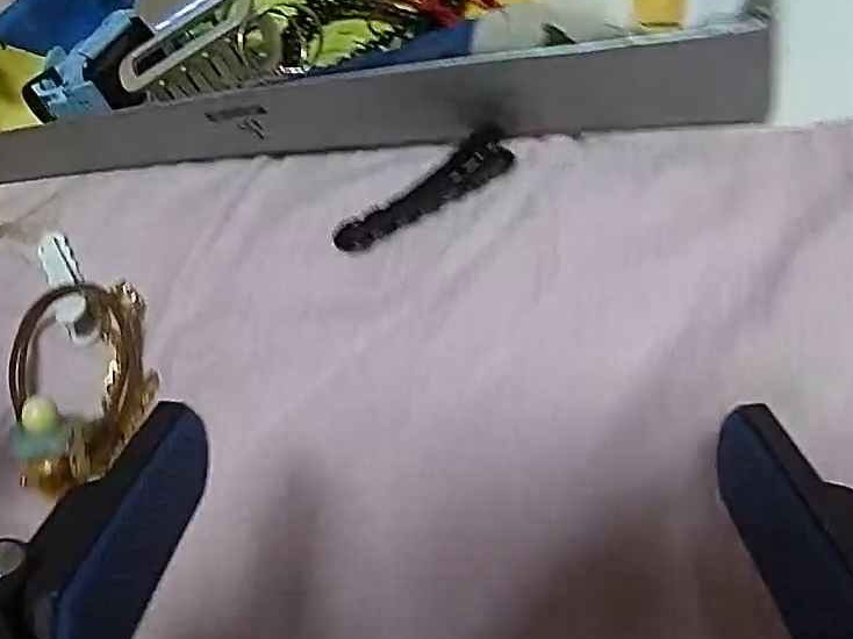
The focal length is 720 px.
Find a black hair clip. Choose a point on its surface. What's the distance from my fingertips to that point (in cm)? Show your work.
Where the fingertips would meet: pixel (467, 415), depth: about 12.9 cm
Black hair clip: pixel (484, 156), depth: about 20.4 cm
Forward = object depth - fingertip depth = 20.4 - 12.9 = 7.5 cm
Right of the fingertips: about 0.5 cm
Down from the fingertips: about -5.4 cm
Distance = sqrt(forward^2 + right^2 + down^2) = sqrt(7.5^2 + 0.5^2 + (-5.4)^2) = 9.3 cm
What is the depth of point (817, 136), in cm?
17.6
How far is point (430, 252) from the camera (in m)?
0.19
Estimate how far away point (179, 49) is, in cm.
26.7
